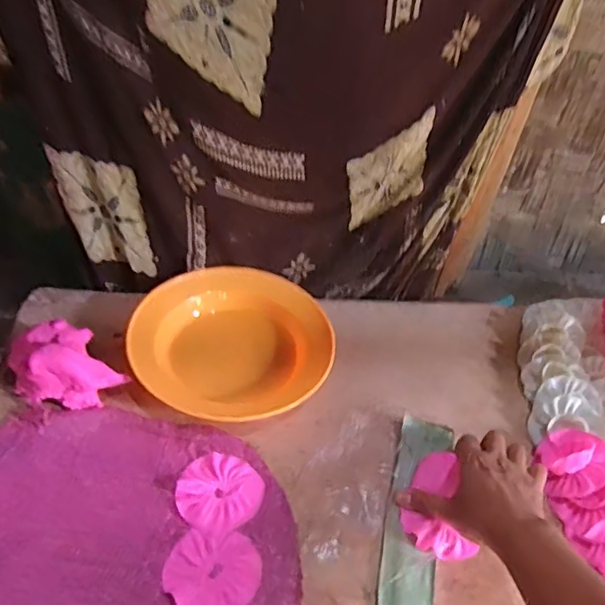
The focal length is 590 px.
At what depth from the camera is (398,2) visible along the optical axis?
1.760 ft

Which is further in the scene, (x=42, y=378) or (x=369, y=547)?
(x=42, y=378)

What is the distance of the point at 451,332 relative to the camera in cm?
75.9

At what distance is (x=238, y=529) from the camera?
536 millimetres

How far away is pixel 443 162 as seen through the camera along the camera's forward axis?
2.127ft

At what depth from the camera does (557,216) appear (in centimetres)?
90.9

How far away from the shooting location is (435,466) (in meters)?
0.577

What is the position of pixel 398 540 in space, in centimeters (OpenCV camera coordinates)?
(8.8, 22.0, 53.8)

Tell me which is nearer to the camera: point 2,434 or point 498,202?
point 2,434

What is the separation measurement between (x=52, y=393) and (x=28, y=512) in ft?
0.390

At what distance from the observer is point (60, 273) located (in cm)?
82.0

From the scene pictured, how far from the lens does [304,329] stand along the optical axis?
2.262 ft

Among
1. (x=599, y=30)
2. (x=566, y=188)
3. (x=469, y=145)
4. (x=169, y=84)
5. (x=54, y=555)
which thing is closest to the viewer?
(x=54, y=555)

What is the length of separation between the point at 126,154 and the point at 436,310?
42.5cm

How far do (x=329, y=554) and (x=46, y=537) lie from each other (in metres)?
0.241

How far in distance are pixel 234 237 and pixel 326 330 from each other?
0.523 ft

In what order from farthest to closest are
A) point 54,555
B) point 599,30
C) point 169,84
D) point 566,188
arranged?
point 566,188, point 599,30, point 169,84, point 54,555

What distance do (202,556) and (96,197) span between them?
1.264 ft

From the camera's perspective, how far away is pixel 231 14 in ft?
1.753

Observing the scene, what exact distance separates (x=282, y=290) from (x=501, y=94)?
1.040 ft

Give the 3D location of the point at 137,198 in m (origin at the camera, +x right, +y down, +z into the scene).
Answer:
(-0.182, -0.114, 0.668)

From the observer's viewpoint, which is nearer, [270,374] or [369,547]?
[369,547]

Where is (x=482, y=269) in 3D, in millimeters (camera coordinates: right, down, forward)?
(297, -55, 969)
